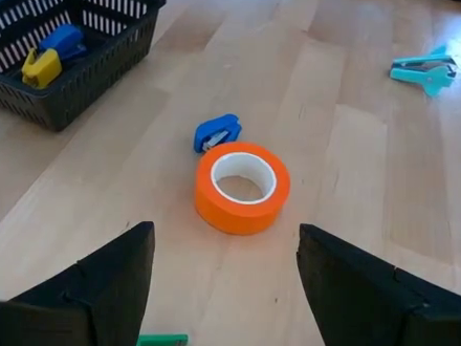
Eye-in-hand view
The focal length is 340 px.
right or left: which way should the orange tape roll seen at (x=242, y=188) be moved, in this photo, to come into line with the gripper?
left
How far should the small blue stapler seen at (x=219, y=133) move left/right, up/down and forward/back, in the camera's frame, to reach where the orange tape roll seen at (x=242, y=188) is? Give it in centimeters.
right by 1.6cm, then down by 4.1cm, then back by 1.2cm
